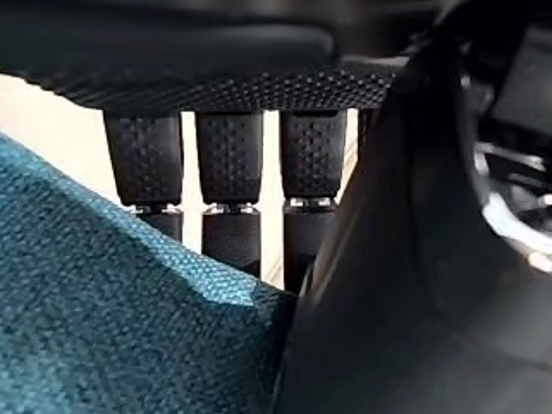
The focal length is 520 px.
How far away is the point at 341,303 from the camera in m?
0.077

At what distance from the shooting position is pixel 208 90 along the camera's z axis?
3.44 inches

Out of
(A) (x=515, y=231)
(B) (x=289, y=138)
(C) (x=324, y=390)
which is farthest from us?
(B) (x=289, y=138)

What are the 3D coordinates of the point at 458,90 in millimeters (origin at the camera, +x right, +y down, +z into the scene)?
(22, -14, 62)

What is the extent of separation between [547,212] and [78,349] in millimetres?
80

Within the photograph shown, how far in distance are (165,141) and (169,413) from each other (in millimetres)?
63

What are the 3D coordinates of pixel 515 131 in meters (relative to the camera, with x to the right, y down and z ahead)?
(0.029, -0.009, 0.063)

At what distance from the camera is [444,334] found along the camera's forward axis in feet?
0.212

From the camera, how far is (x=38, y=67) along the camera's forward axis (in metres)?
0.066

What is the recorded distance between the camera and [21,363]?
0.310 feet

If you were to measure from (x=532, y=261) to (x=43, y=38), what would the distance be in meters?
0.060

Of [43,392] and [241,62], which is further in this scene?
[43,392]

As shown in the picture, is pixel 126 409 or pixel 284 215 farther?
pixel 284 215

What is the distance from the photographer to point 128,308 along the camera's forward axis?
0.096 meters

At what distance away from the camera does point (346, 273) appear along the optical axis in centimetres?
7.6

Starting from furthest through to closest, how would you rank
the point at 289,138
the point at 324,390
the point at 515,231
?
the point at 289,138 > the point at 324,390 > the point at 515,231

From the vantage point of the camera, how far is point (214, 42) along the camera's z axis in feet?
0.208

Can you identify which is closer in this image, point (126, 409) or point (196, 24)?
point (196, 24)

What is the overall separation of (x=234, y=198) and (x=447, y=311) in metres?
0.091

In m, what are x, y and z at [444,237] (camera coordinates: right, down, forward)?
(0.020, 0.004, 0.061)

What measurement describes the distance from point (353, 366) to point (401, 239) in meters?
0.022

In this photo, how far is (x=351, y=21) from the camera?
6.0 cm

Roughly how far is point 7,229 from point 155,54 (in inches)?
2.13
